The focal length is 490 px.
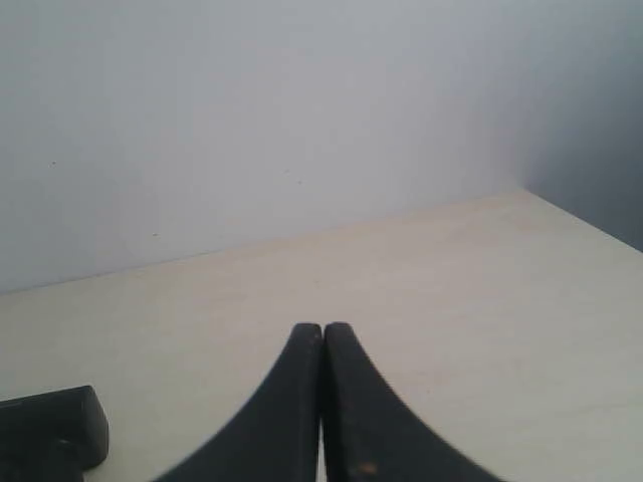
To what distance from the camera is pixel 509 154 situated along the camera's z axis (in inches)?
28.02

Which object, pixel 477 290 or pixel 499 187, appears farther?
pixel 499 187

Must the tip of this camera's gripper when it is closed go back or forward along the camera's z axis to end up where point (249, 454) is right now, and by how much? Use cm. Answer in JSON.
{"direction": "back", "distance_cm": 5.4}

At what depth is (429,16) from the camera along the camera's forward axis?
1.961 ft

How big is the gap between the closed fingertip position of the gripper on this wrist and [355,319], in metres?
0.387

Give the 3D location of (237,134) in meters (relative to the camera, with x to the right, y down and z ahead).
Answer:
(-0.102, -0.107, 0.612)

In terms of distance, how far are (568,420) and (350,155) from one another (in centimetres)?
40.1

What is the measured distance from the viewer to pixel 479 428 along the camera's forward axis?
1.190ft

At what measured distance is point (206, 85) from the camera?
57.8cm

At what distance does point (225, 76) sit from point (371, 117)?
19.0 centimetres

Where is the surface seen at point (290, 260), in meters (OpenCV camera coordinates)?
(-0.037, 0.051, 0.629)

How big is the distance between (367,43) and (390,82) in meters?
0.058

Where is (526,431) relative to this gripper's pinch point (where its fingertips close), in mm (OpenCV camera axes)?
(147, 118, 235)

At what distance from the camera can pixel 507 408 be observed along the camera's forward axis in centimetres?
37.6

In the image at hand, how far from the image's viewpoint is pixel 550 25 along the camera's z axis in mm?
638

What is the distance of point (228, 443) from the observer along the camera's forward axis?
0.069 meters

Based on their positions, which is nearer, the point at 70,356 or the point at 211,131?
the point at 70,356

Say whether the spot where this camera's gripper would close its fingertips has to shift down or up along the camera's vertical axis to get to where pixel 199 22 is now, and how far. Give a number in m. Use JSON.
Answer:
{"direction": "up", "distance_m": 0.248}

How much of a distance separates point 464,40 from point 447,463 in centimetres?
63.4

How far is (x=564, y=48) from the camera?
65.7 cm

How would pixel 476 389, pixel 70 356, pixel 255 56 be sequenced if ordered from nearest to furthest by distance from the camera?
pixel 476 389 < pixel 70 356 < pixel 255 56

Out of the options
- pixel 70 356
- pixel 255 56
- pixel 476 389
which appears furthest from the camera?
pixel 255 56

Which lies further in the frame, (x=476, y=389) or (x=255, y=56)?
(x=255, y=56)

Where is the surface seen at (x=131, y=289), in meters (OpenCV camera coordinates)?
(-0.233, 0.085, 0.613)

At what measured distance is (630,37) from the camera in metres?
0.672

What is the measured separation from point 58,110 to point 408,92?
16.28 inches

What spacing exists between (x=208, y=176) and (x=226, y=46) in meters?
0.158
